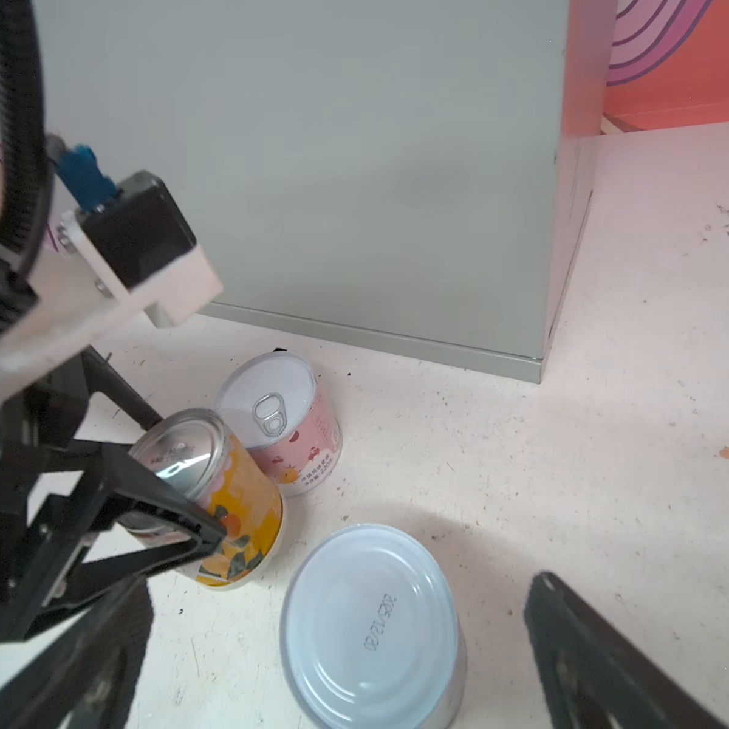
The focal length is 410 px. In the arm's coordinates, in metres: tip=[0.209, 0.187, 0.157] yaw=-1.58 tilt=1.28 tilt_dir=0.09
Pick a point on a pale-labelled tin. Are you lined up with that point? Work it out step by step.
Pale-labelled tin: at (372, 638)
Spot straight below the gripper: (402, 677)
Error right in the picture ≈ -0.010 m
Error up in the picture ≈ 0.013 m
Picture right, in the arm's axes = (cos(yaw), sin(yaw)) = (cos(-1.58), sin(-1.58)) = (-0.009, -1.000)
Picture up, in the arm's axes = (-sin(yaw), cos(yaw)) = (1.000, -0.009)
Move = error right * picture right + error up * picture up = -0.010 * (-0.009, -1.000) + 0.013 * (1.000, -0.009) = (0.013, 0.010) m
Target = tip + move = (0.209, 0.187) + (0.013, 0.010) = (0.222, 0.197) m
Length of the move = sqrt(0.013^2 + 0.010^2) = 0.016 m
Lined up (within 0.02 m)? 0.016 < 0.02, so yes
